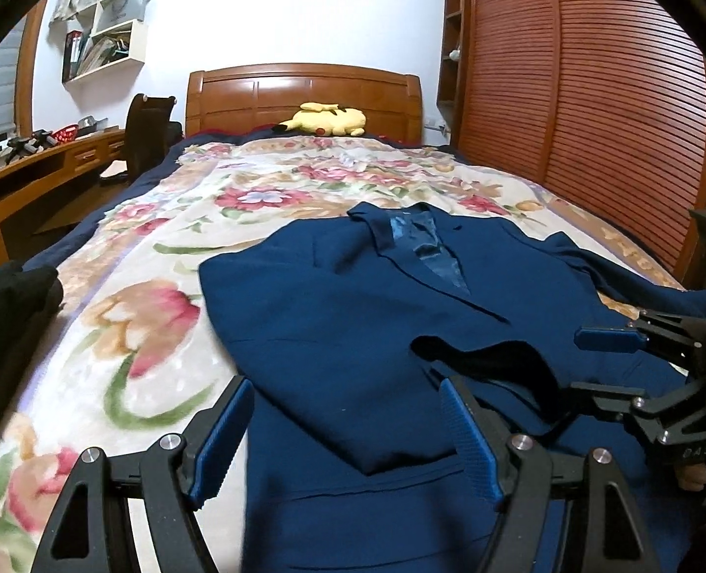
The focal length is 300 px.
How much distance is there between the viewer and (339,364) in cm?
19.6

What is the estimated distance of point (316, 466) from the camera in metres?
0.146

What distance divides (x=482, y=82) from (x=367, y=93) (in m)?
0.694

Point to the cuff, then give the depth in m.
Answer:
[491, 363], 0.195 m

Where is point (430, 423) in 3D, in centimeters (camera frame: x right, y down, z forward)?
(4.9, 8.4, 16.9)

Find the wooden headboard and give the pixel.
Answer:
(305, 88)

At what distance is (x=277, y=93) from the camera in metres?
1.445

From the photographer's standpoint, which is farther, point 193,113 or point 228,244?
point 193,113

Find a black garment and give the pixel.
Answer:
[5,319]

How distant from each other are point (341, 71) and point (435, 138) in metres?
0.785

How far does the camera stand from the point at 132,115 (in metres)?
0.749

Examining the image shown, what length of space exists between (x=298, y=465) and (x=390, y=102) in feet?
6.397

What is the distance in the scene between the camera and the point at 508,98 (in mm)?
1066

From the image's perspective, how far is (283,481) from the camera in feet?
0.447

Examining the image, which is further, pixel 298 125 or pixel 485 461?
pixel 298 125

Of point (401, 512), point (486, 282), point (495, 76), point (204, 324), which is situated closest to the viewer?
point (401, 512)

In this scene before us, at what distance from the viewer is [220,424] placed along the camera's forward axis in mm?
76

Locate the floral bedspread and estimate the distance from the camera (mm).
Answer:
(132, 343), 218 mm

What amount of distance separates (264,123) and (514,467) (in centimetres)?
181.2

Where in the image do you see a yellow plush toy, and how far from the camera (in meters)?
(324, 120), 1.407 meters

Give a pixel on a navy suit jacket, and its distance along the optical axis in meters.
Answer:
(354, 319), 0.228 meters

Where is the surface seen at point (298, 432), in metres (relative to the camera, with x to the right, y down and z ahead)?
(-0.033, 0.087, 0.165)

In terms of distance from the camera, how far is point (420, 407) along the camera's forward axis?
0.586 feet
